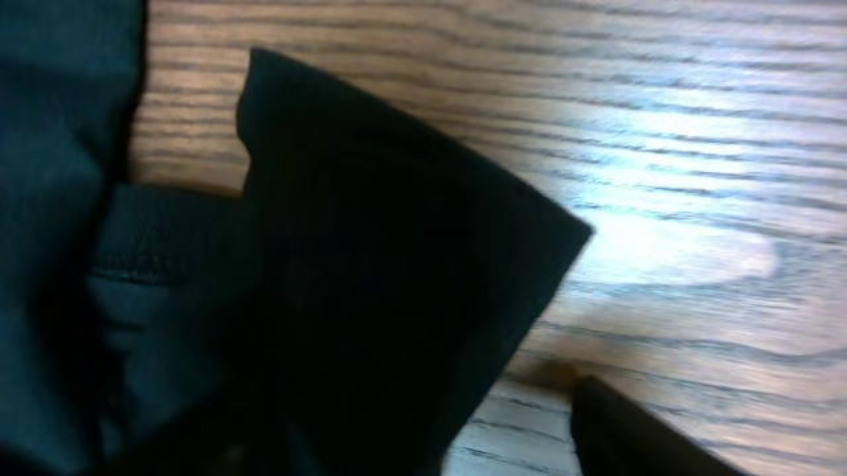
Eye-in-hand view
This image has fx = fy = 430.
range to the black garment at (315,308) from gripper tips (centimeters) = 3
